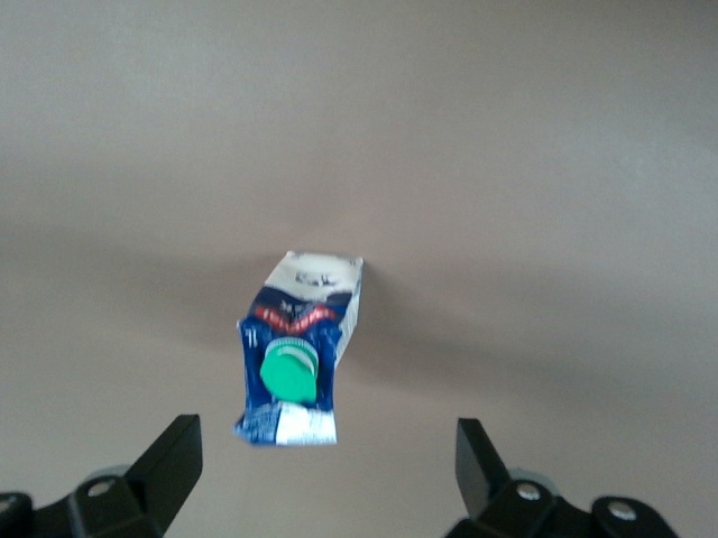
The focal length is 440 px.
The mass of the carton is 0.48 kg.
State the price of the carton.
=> Can't tell from the photo
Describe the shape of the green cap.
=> The green cap is round.
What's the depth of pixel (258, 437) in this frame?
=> 25.7 cm.
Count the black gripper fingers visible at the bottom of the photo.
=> Two gripper fingers
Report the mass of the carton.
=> 0.48 kg
